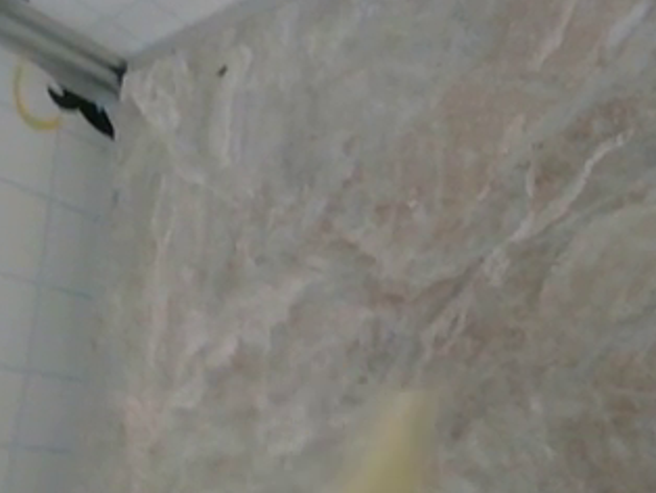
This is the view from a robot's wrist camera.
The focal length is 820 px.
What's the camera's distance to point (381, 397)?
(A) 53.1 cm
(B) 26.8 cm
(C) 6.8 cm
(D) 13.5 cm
A
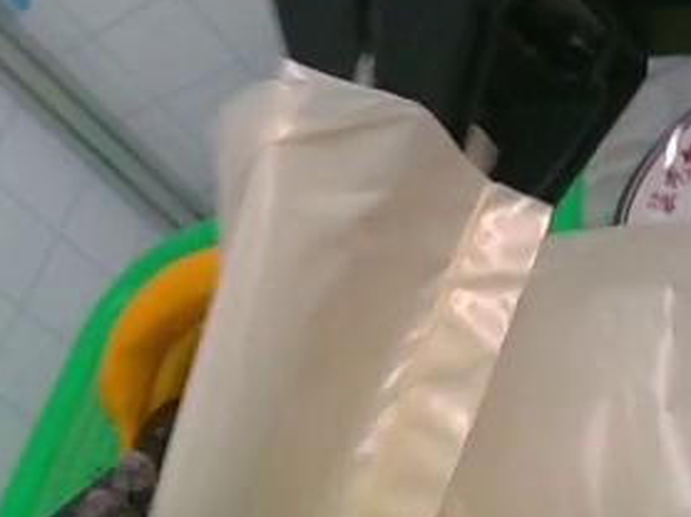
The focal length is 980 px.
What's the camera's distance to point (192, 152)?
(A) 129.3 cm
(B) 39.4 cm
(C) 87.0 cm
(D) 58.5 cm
C
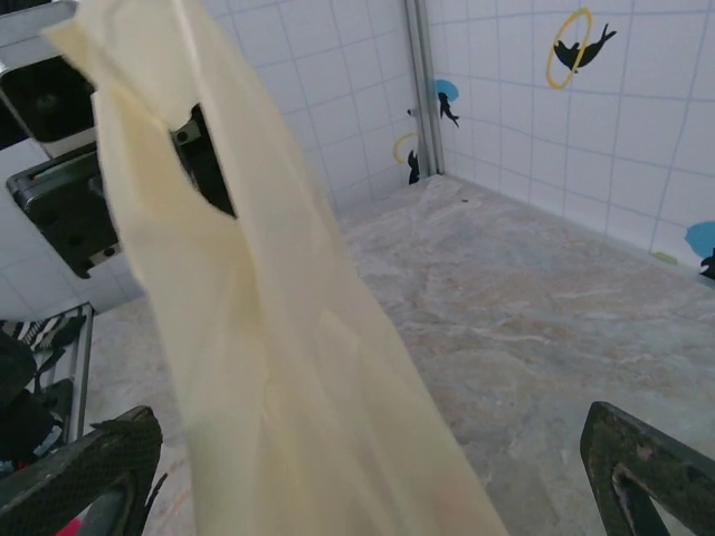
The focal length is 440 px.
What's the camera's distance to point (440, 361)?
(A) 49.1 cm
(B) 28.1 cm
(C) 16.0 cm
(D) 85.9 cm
A
